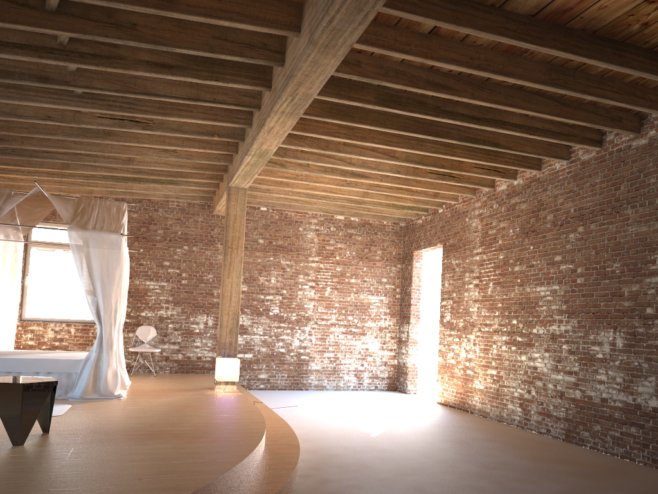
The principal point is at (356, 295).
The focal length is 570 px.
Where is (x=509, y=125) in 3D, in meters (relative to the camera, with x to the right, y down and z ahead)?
(1.77, -1.98, 6.59)

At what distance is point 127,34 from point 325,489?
13.4 ft

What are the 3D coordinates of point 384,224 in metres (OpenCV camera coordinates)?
(0.59, -1.56, 12.44)

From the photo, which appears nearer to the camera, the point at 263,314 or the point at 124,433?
the point at 124,433

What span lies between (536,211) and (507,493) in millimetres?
4618

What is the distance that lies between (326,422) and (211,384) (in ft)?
8.03

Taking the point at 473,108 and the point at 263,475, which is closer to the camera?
the point at 263,475

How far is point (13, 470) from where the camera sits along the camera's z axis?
12.3 feet

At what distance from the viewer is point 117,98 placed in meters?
6.25

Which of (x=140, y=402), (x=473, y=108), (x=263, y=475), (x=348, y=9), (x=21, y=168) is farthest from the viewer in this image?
(x=21, y=168)

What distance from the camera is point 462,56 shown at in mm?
5044

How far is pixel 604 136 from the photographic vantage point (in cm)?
701

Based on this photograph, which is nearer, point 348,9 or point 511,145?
point 348,9

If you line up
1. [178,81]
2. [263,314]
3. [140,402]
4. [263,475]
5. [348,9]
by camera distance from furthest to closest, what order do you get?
[263,314]
[140,402]
[178,81]
[263,475]
[348,9]

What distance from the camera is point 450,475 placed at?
533 cm

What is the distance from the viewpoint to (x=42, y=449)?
4357mm

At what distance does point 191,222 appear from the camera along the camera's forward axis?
11.1m

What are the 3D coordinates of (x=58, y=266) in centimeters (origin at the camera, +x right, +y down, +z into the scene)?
(-545, -54, 1033)

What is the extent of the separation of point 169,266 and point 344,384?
4288 millimetres

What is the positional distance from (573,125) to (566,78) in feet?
5.25

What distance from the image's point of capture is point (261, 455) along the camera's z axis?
203 inches

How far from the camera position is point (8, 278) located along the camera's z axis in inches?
333

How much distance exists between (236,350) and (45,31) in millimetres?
5152
